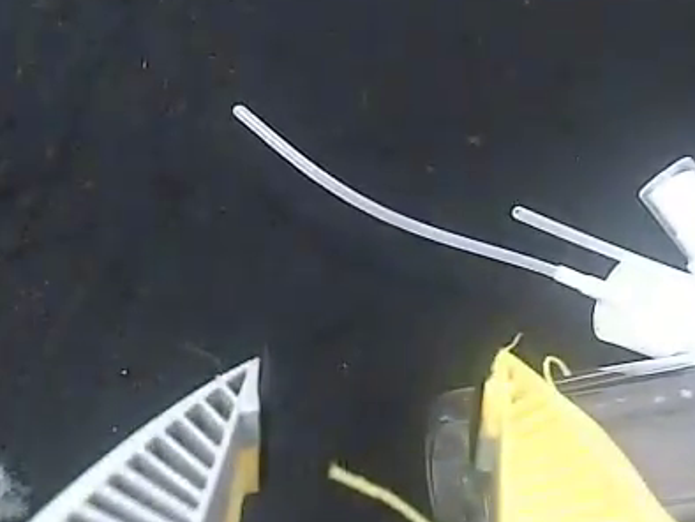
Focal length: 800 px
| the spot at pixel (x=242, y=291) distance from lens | 20.3 cm |
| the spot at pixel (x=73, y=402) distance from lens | 18.4 cm |
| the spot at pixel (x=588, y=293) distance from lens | 21.6 cm |
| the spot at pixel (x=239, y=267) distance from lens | 20.5 cm |
